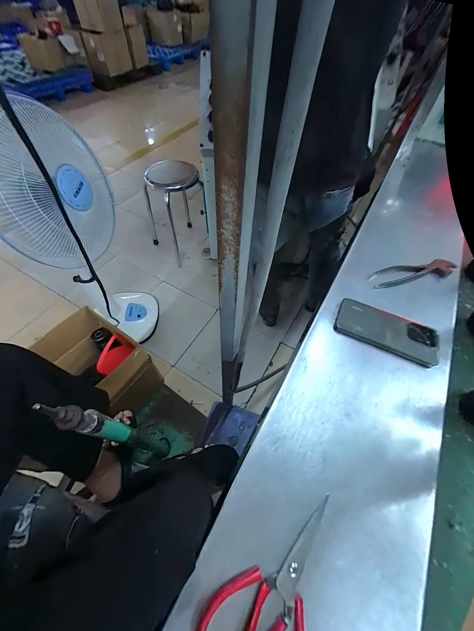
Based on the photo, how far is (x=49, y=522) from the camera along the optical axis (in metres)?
0.369

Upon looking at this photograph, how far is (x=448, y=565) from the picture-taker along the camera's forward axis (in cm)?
29.8

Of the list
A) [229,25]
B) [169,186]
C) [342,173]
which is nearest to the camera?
[229,25]

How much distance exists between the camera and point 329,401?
37.8cm

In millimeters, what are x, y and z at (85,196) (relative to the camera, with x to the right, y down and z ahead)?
(-456, -357, 732)

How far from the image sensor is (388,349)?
16.62 inches

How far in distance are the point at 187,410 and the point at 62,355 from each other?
559 millimetres

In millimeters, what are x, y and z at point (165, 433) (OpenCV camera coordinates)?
(-305, 499, 1033)

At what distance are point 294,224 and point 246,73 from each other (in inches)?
27.08

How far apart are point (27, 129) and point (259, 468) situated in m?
1.095

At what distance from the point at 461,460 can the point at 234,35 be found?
547mm

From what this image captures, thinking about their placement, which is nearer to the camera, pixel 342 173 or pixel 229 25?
pixel 229 25

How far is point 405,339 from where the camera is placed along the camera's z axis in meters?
0.428

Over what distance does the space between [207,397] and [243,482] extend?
0.865 m

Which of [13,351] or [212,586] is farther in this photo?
[13,351]

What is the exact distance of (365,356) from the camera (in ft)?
1.373

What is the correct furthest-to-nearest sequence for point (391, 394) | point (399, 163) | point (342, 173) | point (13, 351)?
point (399, 163) > point (342, 173) > point (13, 351) > point (391, 394)

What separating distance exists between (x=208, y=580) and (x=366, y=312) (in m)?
0.453

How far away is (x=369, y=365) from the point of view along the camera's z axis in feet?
1.342

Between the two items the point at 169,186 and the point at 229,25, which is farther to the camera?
the point at 169,186

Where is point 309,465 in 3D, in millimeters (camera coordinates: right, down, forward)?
(99, 205, 334)

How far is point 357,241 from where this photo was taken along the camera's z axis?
1.860ft

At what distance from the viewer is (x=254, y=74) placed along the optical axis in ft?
0.498
